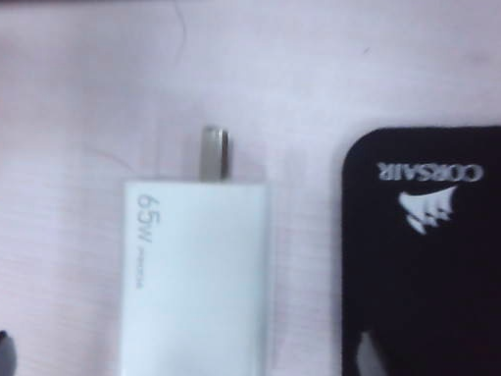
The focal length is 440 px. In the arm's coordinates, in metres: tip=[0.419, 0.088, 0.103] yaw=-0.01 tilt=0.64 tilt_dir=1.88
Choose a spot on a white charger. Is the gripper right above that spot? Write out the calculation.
White charger: pixel (195, 268)
Going straight down, the gripper lands at: (228, 295)
Error right in the picture ~ -0.010 m
Error up in the picture ~ 0.008 m
Picture right, in the arm's axes = (cos(yaw), sin(yaw)) = (cos(-0.01), sin(-0.01)) = (1.000, -0.010)
Picture up, in the arm's axes = (-sin(yaw), cos(yaw)) = (0.010, 1.000)
Move = error right * picture right + error up * picture up = -0.010 * (1.000, -0.010) + 0.008 * (0.010, 1.000) = (-0.010, 0.008) m
Goal = tip + move = (0.419, 0.088) + (-0.010, 0.008) = (0.409, 0.096) m
Distance to move = sqrt((-0.010)**2 + 0.008**2) = 0.013 m
Lined up (within 0.02 m)? 0.013 < 0.02, so yes
